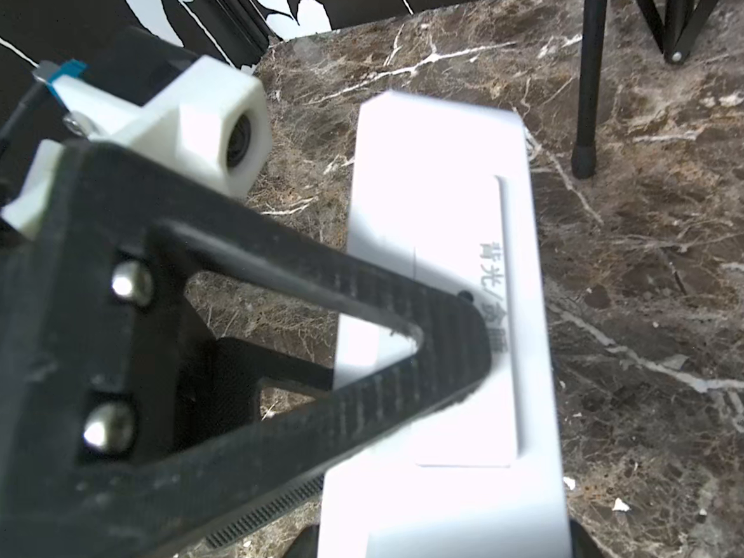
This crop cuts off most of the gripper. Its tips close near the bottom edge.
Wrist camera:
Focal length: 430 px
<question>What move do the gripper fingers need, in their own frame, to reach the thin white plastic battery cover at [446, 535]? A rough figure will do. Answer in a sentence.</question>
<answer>Along the gripper's own axes, the thin white plastic battery cover at [446, 535] is offset from the fingertips by 2 mm right, 16 mm up and 10 mm back.</answer>
